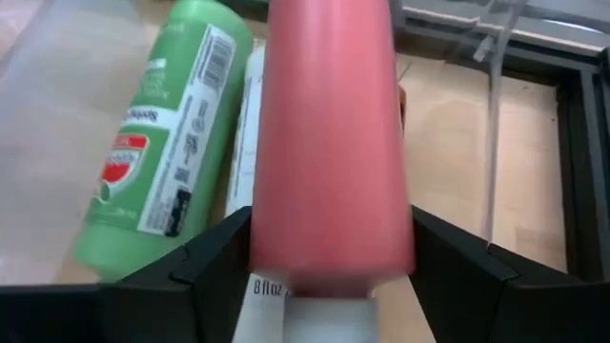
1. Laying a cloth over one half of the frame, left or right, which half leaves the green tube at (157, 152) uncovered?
right
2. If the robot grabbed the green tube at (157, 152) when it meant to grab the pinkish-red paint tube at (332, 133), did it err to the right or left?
left
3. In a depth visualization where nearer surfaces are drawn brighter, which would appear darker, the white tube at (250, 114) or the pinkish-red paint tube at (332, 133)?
the white tube
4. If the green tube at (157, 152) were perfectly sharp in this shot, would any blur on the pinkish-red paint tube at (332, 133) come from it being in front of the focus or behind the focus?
in front of the focus
